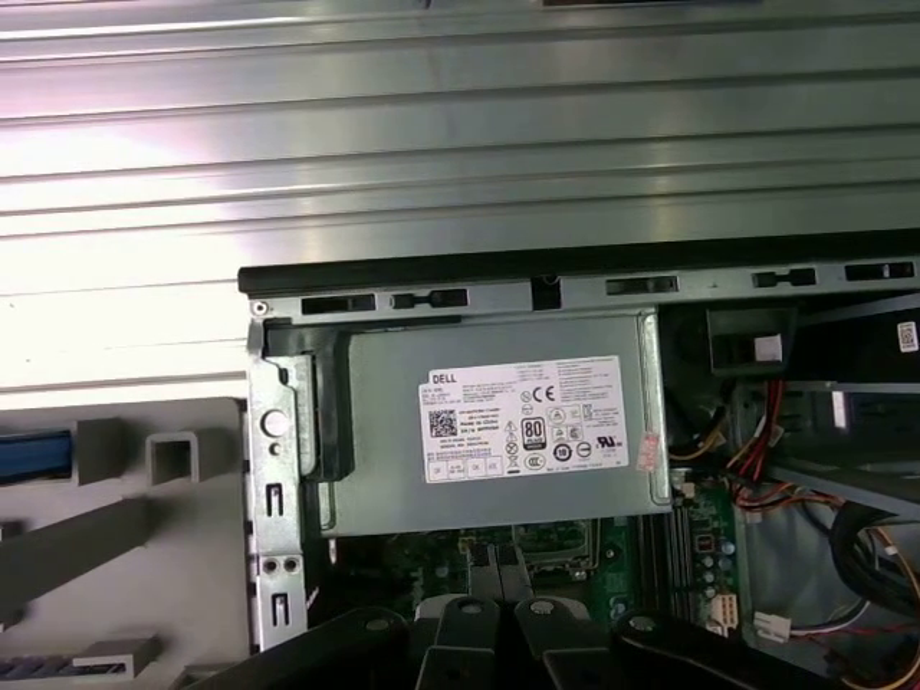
the white sticker seen at (532, 417) grip opening ... 4.2 centimetres
the white sticker seen at (532, 417) length ... 7.7 centimetres
depth to the white sticker seen at (532, 417) ... 21.6 centimetres
